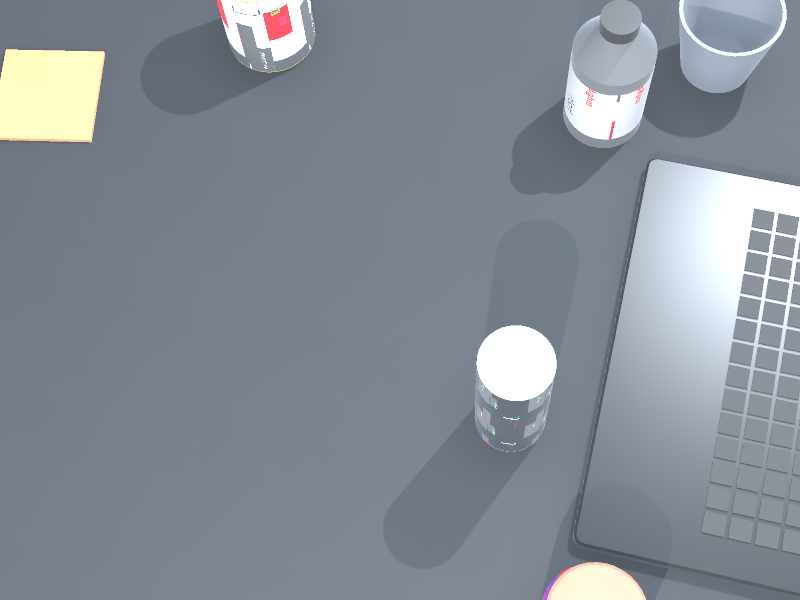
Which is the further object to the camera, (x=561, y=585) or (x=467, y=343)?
(x=467, y=343)

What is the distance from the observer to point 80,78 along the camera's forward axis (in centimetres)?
113.1

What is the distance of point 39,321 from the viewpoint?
1.054m

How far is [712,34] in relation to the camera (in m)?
1.120

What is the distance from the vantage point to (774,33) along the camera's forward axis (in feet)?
3.442

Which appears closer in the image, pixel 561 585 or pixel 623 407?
pixel 561 585

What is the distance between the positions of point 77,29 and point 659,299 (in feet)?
1.794

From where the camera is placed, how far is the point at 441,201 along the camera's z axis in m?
1.078

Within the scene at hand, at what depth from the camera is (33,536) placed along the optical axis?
3.248 feet

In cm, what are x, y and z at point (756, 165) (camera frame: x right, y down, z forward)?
(28.8, -10.8, 107.8)

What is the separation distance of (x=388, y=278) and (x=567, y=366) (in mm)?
157

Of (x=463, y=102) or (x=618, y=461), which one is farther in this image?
(x=463, y=102)

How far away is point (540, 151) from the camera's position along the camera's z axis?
109.1 cm

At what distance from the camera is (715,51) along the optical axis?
3.381 ft

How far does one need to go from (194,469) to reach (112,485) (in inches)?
2.46

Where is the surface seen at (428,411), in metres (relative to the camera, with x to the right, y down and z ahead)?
(0.022, 0.085, 1.013)

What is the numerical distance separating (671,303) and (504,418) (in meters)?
0.189

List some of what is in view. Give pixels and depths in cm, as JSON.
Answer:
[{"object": "cup", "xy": [726, 35], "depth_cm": 111.9}, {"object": "tile", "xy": [49, 95], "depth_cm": 112.6}]
